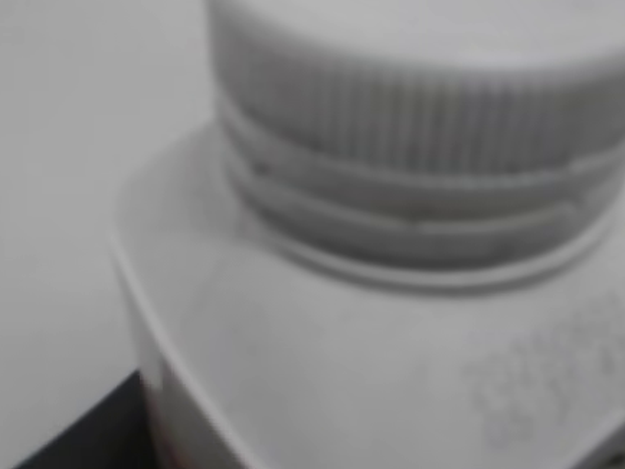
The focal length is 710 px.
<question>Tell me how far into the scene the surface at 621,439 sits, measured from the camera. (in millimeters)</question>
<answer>97 mm.</answer>
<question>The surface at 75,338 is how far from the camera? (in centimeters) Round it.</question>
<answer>18 cm.</answer>
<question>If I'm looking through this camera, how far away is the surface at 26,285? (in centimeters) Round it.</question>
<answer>20 cm.</answer>
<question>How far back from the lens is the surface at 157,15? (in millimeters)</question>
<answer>313 mm.</answer>
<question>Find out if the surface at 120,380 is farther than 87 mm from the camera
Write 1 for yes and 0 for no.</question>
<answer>1</answer>
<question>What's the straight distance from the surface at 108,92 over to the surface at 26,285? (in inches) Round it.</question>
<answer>4 in.</answer>
